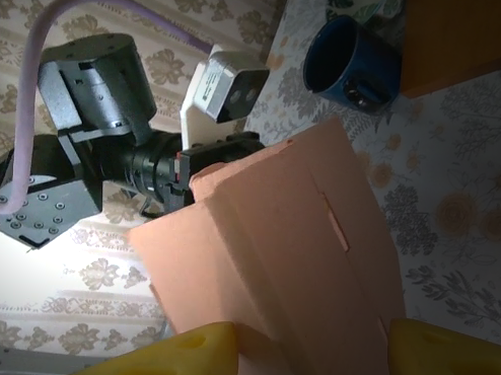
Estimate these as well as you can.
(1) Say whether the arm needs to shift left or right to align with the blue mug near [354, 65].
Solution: Pretty sure it's right.
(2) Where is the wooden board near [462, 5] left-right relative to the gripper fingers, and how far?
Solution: 15.3 cm to the right.
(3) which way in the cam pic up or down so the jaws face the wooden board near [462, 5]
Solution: Up, in its own frame.
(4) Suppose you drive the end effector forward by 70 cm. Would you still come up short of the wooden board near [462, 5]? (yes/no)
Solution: No
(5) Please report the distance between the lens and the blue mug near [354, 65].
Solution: About 39.6 cm.
